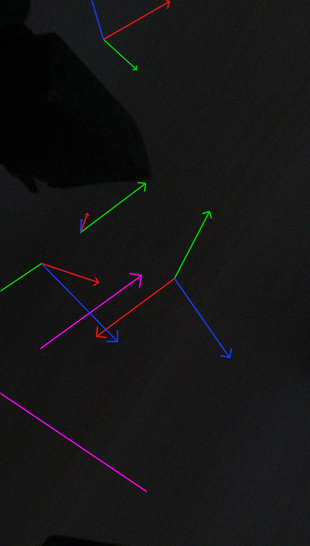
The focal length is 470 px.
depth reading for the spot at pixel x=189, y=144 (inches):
6.9
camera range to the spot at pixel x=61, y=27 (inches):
7.2
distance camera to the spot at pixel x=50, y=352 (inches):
7.0
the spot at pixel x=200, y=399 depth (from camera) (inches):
6.6
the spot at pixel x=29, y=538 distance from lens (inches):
6.8
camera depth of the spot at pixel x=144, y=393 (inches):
6.7
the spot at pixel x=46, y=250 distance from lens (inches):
7.1
